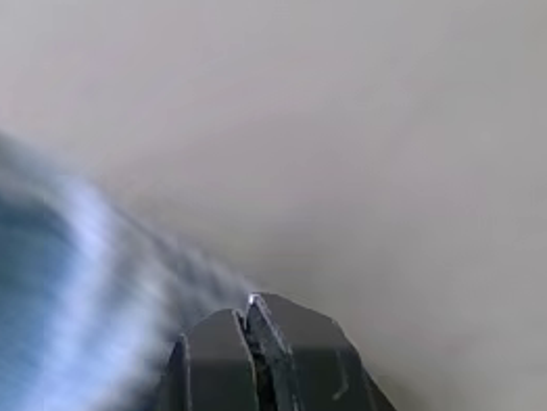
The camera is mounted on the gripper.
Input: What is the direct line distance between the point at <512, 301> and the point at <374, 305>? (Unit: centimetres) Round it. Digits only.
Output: 3
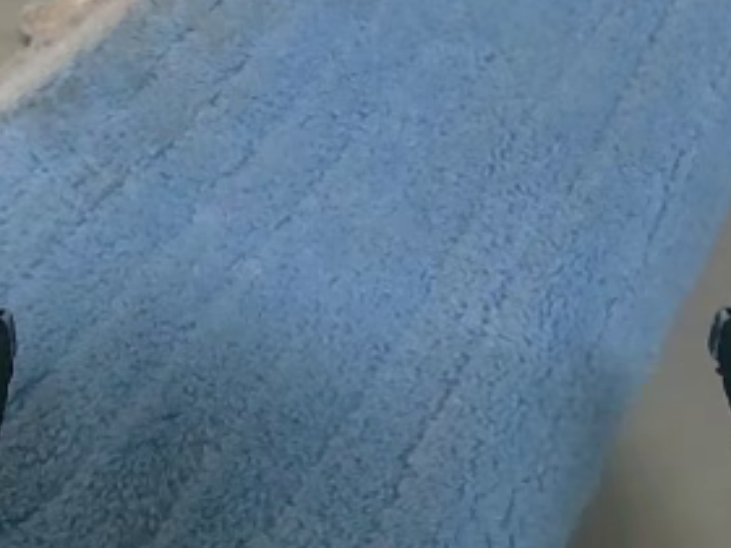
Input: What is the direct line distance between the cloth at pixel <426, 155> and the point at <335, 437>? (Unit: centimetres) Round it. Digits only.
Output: 4
